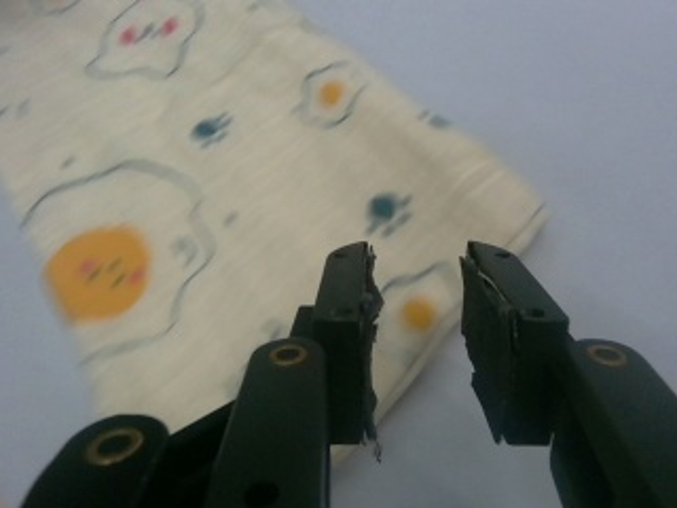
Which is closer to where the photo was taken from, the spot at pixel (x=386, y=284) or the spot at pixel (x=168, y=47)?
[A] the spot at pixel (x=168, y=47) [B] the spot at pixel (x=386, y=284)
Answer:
B
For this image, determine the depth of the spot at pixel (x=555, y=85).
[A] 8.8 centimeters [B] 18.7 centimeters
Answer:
B
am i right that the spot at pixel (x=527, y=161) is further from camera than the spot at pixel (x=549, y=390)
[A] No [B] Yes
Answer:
B
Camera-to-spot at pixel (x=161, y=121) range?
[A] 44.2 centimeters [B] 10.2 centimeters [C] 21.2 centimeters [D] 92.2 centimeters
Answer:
C
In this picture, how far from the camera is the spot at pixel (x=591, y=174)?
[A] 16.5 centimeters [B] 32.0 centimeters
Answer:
A
